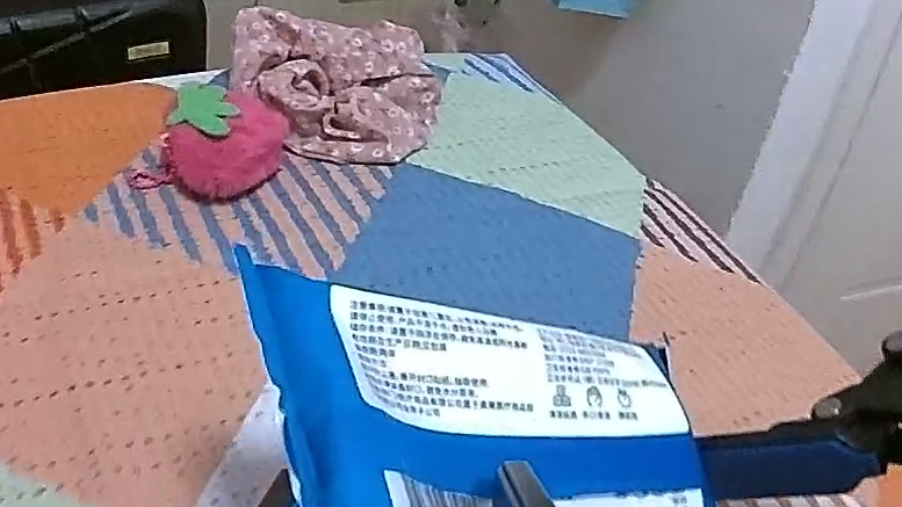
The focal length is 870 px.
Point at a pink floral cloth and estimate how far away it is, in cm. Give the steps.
Pixel: (354, 92)
Edges: (229, 75), (439, 101)
Apparent size = sqrt((439 - 229)**2 + (101 - 75)**2) = 212 px
Actual size ~ 10.8 cm
Depth = focal length * actual size / apparent size = 870 * 10.8 / 212 = 44.3 cm
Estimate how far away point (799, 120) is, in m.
0.847
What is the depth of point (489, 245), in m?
0.381
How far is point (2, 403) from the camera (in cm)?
27.5
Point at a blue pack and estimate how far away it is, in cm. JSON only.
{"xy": [405, 400], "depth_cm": 16.1}
